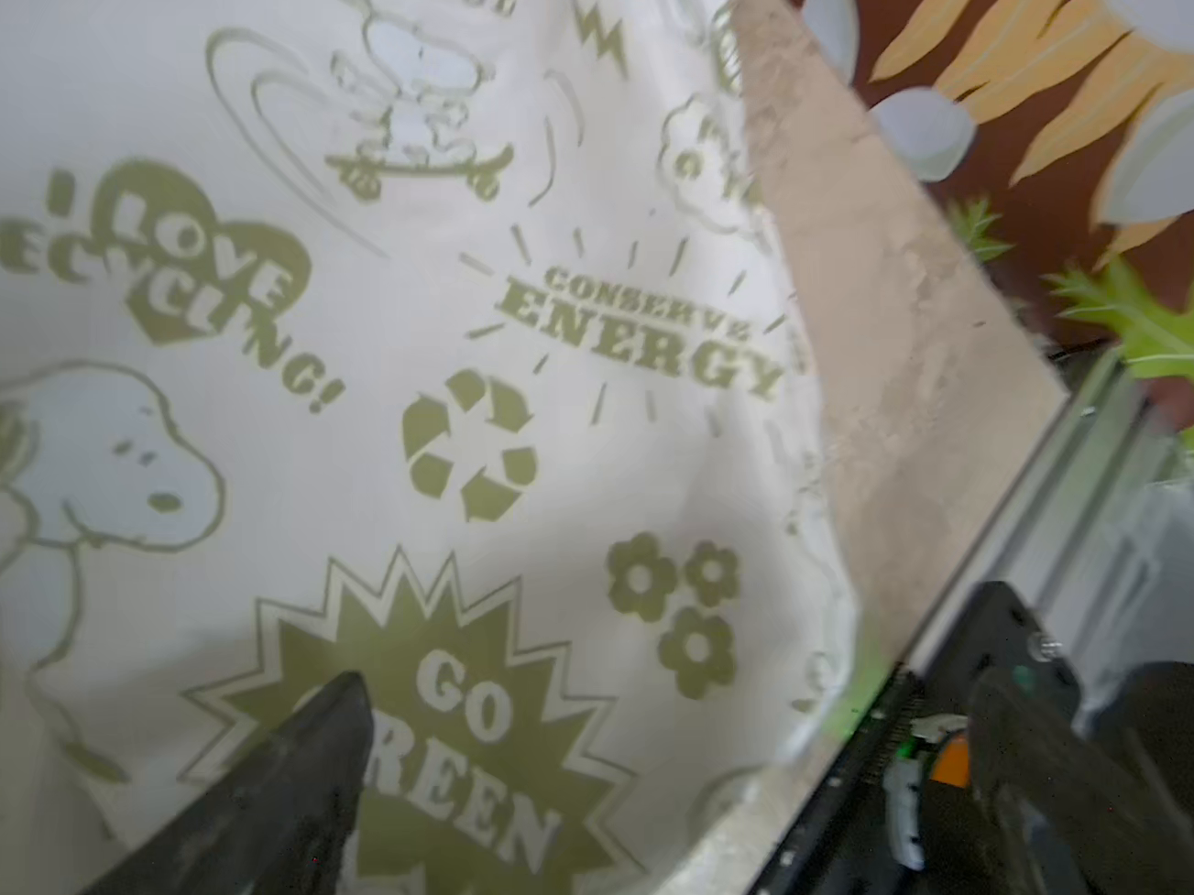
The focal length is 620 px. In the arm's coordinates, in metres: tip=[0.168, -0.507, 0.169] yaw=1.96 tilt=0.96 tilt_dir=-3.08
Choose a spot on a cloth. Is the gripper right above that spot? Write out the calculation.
Cloth: at (292, 282)
Where the gripper would land: (502, 681)
Gap right in the image ≈ -0.075 m
Gap up in the image ≈ 0.086 m
Image right, in the arm's axes = (cos(yaw), sin(yaw)) = (cos(1.96), sin(1.96)) = (-0.379, 0.925)
Image up, in the arm's axes = (-sin(yaw), cos(yaw)) = (-0.925, -0.379)
Move = gap right × image right + gap up × image up = -0.075 × (-0.379, 0.925) + 0.086 × (-0.925, -0.379) = (-0.051, -0.102) m
Target = tip + move = (0.168, -0.507) + (-0.051, -0.102) = (0.117, -0.609) m
Distance to move = √((-0.051)² + (-0.102)²) = 0.114 m
Lined up (within 0.02 m)? 0.114 ≥ 0.02, so no
